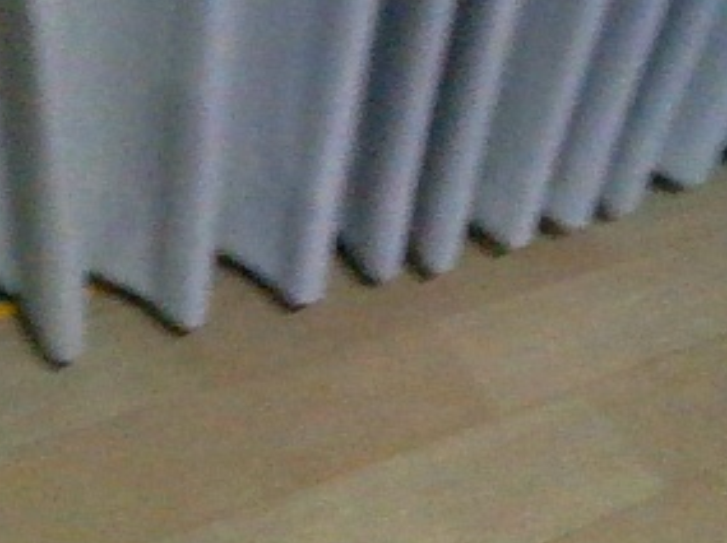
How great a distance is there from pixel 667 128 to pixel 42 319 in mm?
746

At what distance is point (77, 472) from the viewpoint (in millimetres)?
905

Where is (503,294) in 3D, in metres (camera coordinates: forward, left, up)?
(1.160, -0.155, -0.025)

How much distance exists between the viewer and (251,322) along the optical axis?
1067mm

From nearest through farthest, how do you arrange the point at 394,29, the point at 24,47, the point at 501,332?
the point at 24,47, the point at 394,29, the point at 501,332

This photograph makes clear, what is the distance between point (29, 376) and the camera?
38.09 inches

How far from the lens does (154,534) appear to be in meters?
0.88

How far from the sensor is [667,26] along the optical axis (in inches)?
41.64

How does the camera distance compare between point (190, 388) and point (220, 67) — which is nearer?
point (220, 67)

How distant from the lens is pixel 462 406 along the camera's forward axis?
1.04 meters

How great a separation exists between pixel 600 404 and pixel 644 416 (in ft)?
0.15

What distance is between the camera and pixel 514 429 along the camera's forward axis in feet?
3.38

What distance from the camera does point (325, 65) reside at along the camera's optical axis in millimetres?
867

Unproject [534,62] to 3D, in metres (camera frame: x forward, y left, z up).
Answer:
(0.998, -0.166, 0.205)

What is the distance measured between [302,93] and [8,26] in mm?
275

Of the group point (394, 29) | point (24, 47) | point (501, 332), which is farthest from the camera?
point (501, 332)

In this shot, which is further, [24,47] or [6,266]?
[6,266]

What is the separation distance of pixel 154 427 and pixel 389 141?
35.1 centimetres

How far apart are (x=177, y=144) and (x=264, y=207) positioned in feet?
0.55

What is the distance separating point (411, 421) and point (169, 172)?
343 mm

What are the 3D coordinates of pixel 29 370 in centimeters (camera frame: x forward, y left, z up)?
(97.2, 32.5, -9.7)

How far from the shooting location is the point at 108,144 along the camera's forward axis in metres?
0.87
